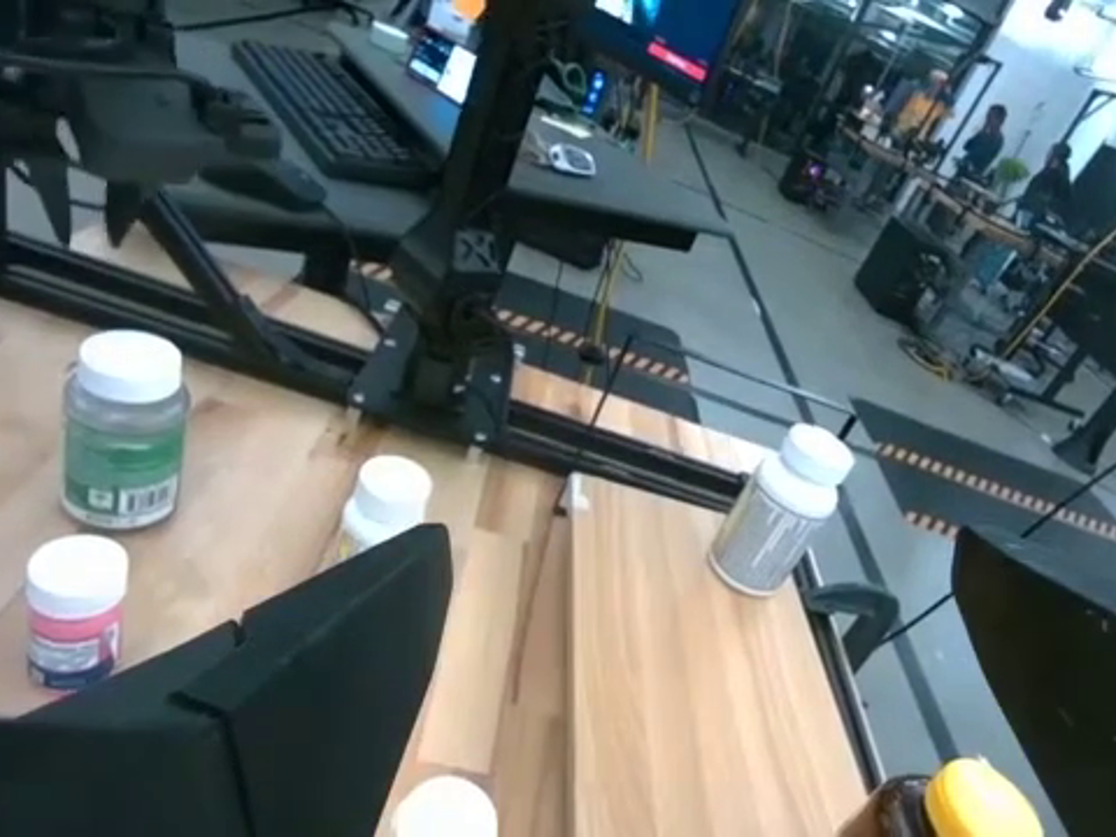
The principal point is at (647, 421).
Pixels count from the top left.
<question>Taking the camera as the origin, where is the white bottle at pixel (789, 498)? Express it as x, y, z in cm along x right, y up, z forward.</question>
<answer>(10.8, -5.4, 55.2)</answer>
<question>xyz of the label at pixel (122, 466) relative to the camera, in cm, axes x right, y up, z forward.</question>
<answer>(-30.1, -2.4, 43.5)</answer>
